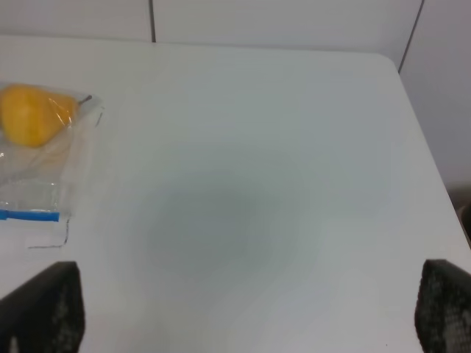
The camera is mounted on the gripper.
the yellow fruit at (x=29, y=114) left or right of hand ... left
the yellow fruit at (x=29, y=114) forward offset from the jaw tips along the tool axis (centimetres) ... 39
